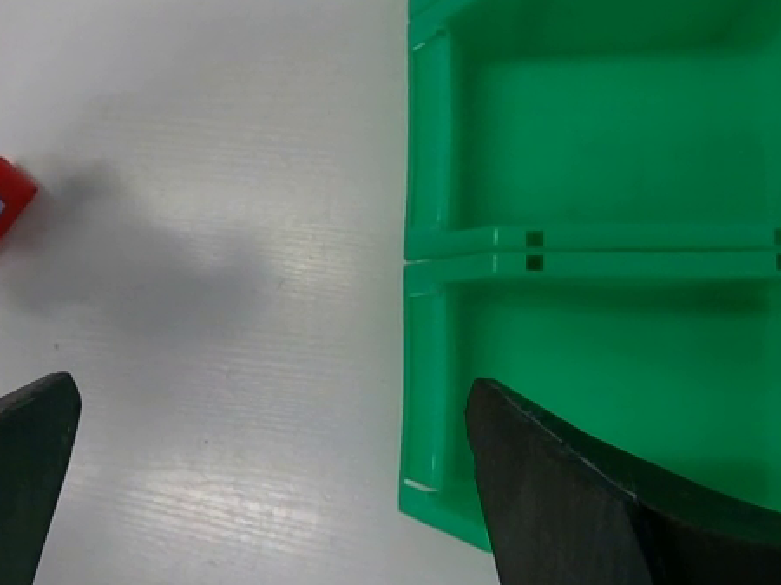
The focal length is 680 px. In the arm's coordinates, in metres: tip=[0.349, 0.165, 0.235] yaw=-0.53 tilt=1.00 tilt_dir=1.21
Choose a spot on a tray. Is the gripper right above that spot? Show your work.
Tray: at (627, 120)
Where the gripper would land: (396, 381)
Offset right in the image ≈ 0.116 m
Offset up in the image ≈ 0.126 m
Image right, in the arm's axes = (cos(yaw), sin(yaw)) = (cos(-0.53), sin(-0.53)) = (0.863, -0.506)
Image up, in the arm's axes = (-sin(yaw), cos(yaw)) = (0.506, 0.863)
Move = offset right * image right + offset up * image up = 0.116 * (0.863, -0.506) + 0.126 * (0.506, 0.863) = (0.164, 0.050) m
Target = tip + move = (0.349, 0.165) + (0.164, 0.050) = (0.513, 0.215) m
Distance to move = sqrt(0.164^2 + 0.050^2) = 0.171 m
Lined up (within 0.02 m)? 0.171 >= 0.02, so no
